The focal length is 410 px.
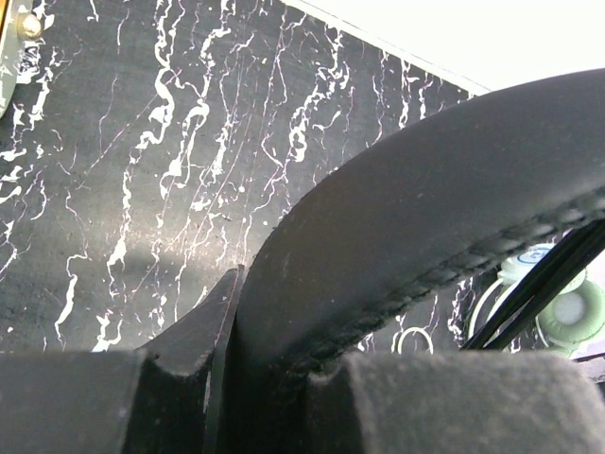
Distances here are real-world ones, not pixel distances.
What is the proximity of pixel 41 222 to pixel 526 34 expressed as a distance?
655mm

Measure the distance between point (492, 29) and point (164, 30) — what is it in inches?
17.35

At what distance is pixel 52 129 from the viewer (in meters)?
0.383

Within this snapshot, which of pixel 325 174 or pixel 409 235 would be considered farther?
pixel 325 174

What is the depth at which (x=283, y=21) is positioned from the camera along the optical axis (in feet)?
1.716

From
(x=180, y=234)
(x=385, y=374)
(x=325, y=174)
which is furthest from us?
(x=325, y=174)

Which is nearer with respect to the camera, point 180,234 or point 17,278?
point 17,278

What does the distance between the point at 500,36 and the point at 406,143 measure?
0.640 meters

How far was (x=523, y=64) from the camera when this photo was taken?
2.139ft

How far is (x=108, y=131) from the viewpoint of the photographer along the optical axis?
409 millimetres

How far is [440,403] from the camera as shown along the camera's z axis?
3.3cm

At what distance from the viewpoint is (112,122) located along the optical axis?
41.2 cm

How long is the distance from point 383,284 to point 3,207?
0.420 m

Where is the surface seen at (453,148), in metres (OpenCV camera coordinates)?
(0.022, -0.012, 0.064)

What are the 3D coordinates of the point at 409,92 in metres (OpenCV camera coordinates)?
(0.155, -0.197, 0.616)

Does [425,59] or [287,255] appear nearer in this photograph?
[287,255]

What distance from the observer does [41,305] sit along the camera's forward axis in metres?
0.366

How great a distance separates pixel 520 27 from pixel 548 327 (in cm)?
45.1

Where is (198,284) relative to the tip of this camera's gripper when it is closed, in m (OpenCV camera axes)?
(-0.097, 0.044, 0.294)

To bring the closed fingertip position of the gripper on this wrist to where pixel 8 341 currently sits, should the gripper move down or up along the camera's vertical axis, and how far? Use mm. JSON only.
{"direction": "down", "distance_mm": 88}

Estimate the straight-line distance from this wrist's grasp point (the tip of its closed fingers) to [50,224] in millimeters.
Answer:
323

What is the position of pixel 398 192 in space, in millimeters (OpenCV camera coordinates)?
(14, -5, 64)

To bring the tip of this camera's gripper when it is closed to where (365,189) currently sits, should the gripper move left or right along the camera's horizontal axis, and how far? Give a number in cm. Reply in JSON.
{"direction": "right", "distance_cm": 2.8}

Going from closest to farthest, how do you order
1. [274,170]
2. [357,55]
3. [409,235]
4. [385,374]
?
1. [385,374]
2. [409,235]
3. [274,170]
4. [357,55]

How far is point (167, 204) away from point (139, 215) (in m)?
0.032

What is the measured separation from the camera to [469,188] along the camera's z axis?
0.192ft

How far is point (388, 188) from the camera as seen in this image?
6.5 cm
